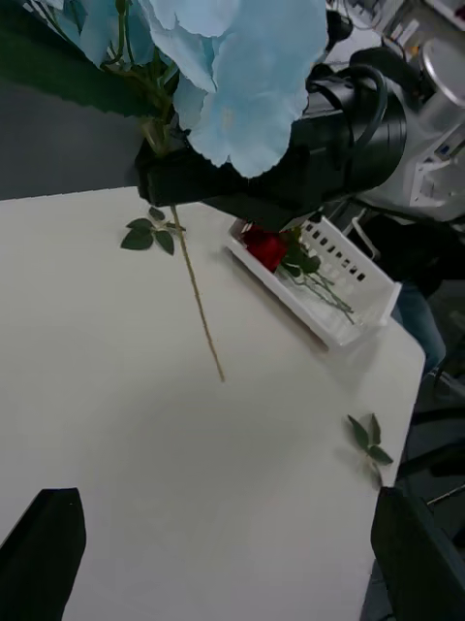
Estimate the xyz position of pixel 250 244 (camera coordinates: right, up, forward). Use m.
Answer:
(0.042, 0.141, 0.803)

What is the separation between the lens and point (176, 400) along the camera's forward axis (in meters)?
0.497

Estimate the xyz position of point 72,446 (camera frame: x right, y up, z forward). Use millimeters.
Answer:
(-163, -140, 390)

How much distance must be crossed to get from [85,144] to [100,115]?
45.6 cm

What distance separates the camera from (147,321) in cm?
55.9

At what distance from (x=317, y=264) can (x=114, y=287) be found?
43.5 cm

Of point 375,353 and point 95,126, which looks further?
point 95,126

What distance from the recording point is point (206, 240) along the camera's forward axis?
2.581 feet

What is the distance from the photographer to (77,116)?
2411mm

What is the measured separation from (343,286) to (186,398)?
1.901 feet

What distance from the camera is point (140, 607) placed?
334 millimetres

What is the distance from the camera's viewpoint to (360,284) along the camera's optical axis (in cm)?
92.1

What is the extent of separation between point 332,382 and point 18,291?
53.6 centimetres

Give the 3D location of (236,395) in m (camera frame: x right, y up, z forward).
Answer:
(0.009, -0.124, 0.558)

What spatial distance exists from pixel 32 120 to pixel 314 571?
98.59 inches

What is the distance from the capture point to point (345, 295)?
3.055 feet

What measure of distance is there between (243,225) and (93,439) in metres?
0.554

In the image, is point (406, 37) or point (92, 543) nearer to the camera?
point (92, 543)

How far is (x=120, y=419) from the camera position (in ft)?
1.435

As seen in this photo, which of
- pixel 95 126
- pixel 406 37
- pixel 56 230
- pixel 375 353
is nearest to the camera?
pixel 56 230

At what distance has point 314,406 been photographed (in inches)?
25.01

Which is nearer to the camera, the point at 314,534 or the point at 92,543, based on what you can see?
the point at 92,543

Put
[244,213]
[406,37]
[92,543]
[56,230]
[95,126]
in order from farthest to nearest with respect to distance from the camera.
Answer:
1. [406,37]
2. [95,126]
3. [56,230]
4. [92,543]
5. [244,213]
